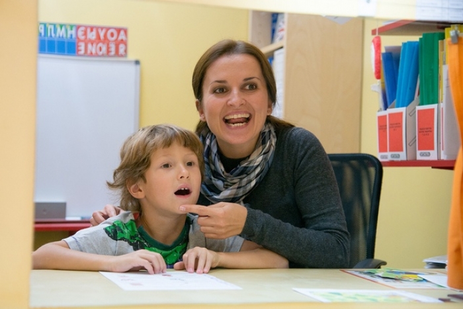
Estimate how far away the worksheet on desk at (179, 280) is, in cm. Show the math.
Edge pixels: (100, 272), (241, 288)
Physical size ≈ 25.5 cm
Apparent size = √((241 − 100)² + (288 − 272)²) = 142 px
Focal length ≈ 590 px
Depth = focal length × physical size / apparent size = 590 × 25.5 / 142 = 106.0 cm
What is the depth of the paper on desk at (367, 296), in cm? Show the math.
Edge pixels: (303, 294), (436, 298)
Physical size ≈ 21.7 cm
Apparent size = √((436 − 303)² + (298 − 294)²) = 133 px
Depth = focal length × physical size / apparent size = 590 × 21.7 / 133 = 96.3 cm
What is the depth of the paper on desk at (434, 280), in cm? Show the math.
Edge pixels: (418, 275), (447, 285)
Physical size ≈ 6.3 cm
Apparent size = √((447 − 418)² + (285 − 275)²) = 31 px
Depth = focal length × physical size / apparent size = 590 × 6.3 / 31 = 119.9 cm
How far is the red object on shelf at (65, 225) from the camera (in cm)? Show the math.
Edge pixels: (33, 225), (90, 225)
Physical size ≈ 32.8 cm
Apparent size = 90 − 33 = 57 px
Depth = focal length × physical size / apparent size = 590 × 32.8 / 57 = 339.5 cm
